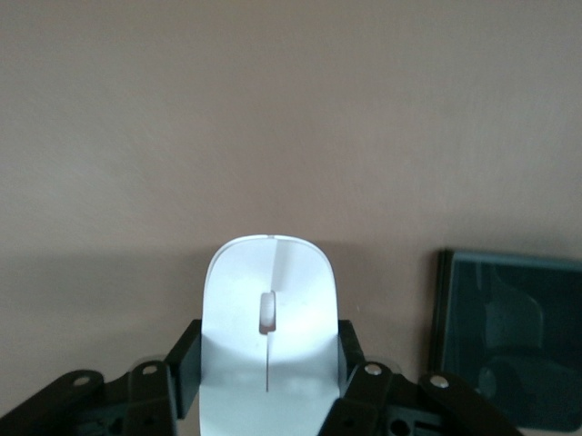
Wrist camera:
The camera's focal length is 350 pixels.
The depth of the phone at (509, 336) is 16.7 centimetres.
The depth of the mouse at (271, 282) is 13.9 centimetres.
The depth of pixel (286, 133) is 18.3 centimetres.
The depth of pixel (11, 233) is 18.7 centimetres.
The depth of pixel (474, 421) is 9.2 centimetres.
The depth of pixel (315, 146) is 18.3 centimetres.
